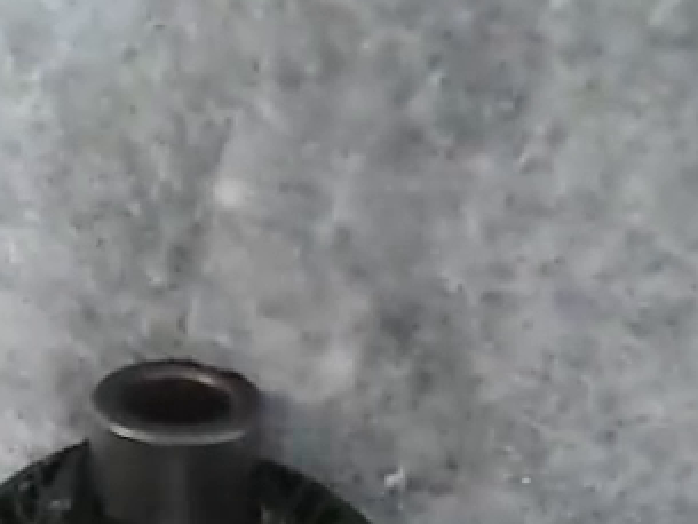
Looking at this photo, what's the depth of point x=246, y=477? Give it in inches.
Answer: Around 4.4 in.
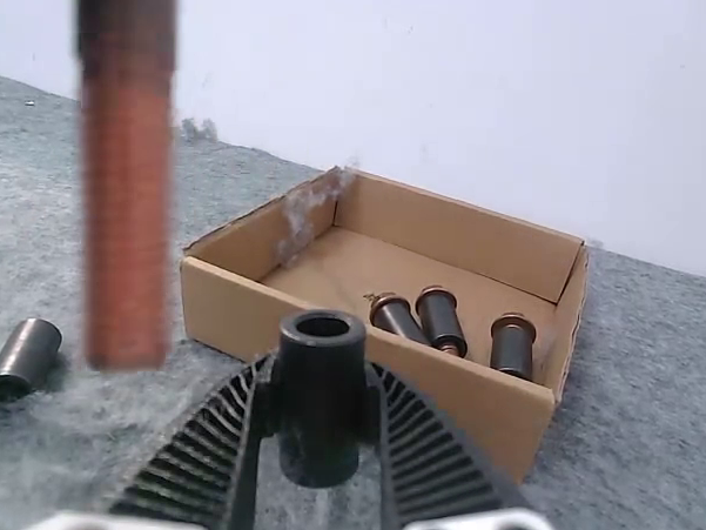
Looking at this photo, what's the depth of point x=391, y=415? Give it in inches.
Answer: Around 4.0 in.
